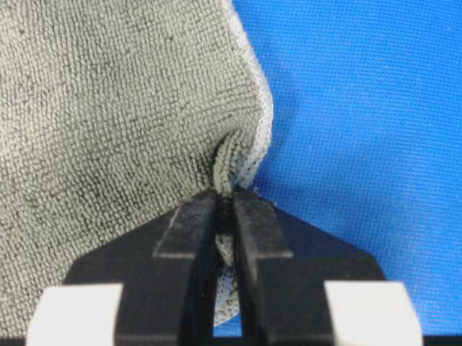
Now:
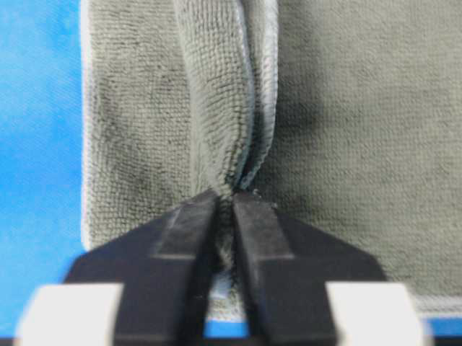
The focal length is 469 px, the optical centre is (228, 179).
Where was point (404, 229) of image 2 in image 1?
out of view
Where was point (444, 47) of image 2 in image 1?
out of view
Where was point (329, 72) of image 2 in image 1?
out of view
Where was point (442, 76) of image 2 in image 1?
out of view
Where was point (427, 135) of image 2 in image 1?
out of view
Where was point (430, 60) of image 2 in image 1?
out of view
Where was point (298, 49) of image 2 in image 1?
out of view
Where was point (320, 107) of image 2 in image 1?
out of view
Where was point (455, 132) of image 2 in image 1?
out of view
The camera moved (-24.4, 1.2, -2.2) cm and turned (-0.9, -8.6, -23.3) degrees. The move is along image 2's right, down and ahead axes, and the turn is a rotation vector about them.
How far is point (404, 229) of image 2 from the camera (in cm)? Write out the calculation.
Same point in image 1: out of view, so can't triangulate
Depth ≈ 17.6 cm
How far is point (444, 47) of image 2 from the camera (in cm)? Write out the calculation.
Same point in image 1: out of view, so can't triangulate
Depth ≈ 18.0 cm
